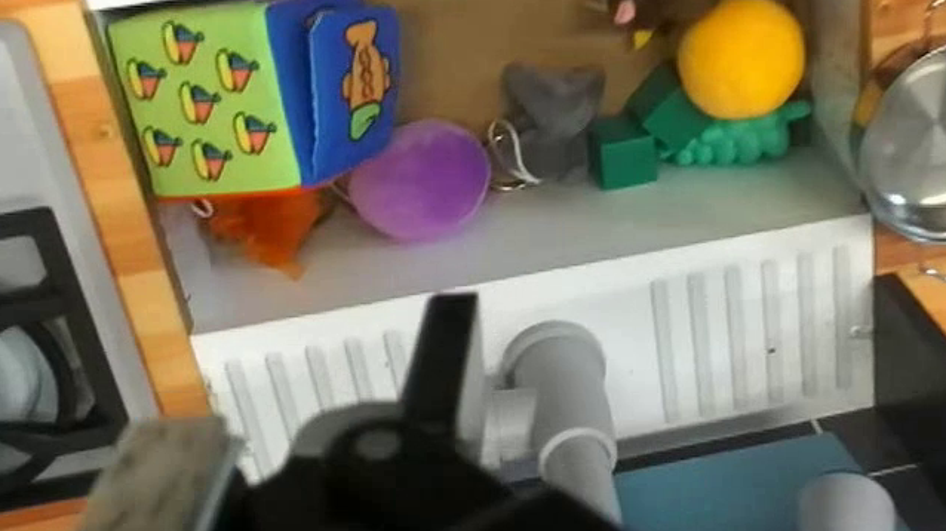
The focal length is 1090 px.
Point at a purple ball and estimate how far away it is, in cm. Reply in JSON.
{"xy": [420, 183], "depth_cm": 53.0}
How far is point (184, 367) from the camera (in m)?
0.49
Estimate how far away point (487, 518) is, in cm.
9.9
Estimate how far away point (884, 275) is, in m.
0.53
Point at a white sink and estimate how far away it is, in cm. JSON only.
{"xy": [758, 325], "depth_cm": 53.3}
